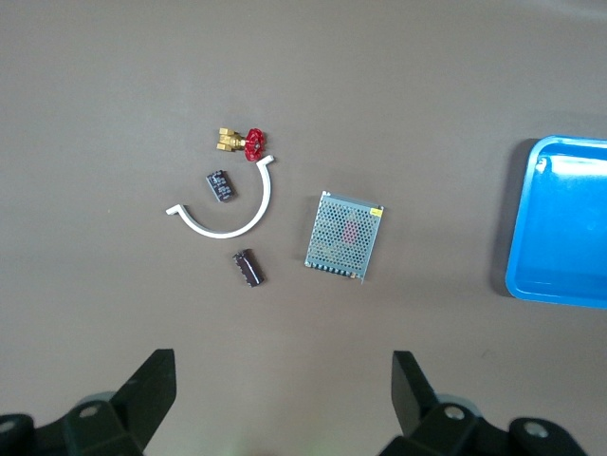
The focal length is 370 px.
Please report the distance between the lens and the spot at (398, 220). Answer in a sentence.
The spot at (398, 220) sits 24.4 inches from the camera.
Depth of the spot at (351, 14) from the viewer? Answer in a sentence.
The spot at (351, 14) has a depth from the camera of 22.6 inches.
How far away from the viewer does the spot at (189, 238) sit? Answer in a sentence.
The depth at the spot at (189, 238) is 25.1 inches.
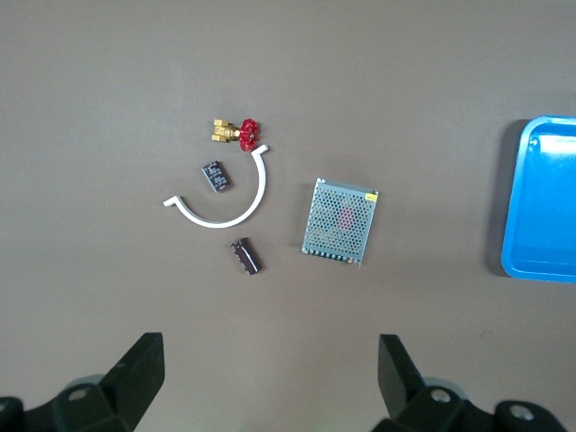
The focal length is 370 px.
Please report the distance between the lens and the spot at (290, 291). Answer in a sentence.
The spot at (290, 291) sits 25.6 inches from the camera.
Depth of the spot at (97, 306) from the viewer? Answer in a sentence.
The spot at (97, 306) has a depth from the camera of 26.5 inches.
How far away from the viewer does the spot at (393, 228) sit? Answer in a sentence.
The depth at the spot at (393, 228) is 24.5 inches.
